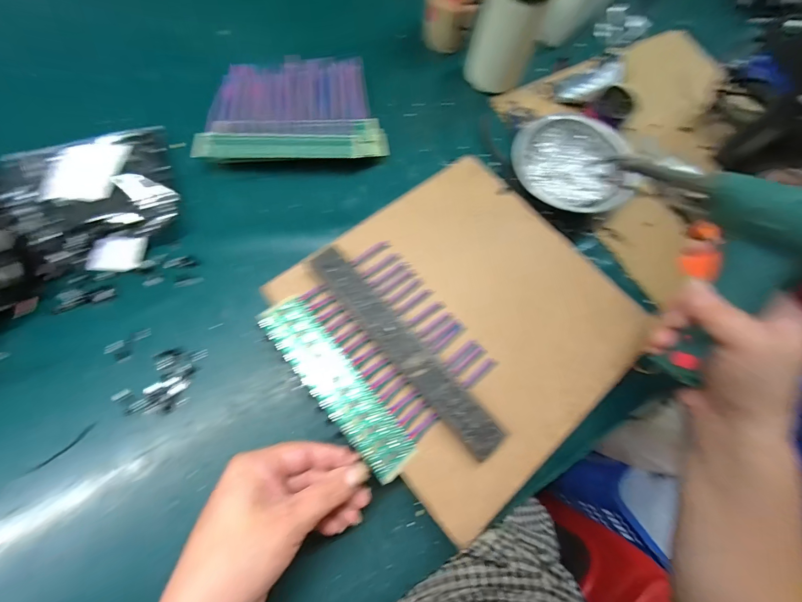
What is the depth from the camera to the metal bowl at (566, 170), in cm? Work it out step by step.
Opposite edges: (515, 175), (637, 175)
True size parallel to the image plane ~ 14.1 cm
Apparent size = 637 - 515 = 122 px
Focal length ~ 340 px
Distance from the camera = focal length * true size / apparent size = 340 * 14.1 / 122 = 39.3 cm
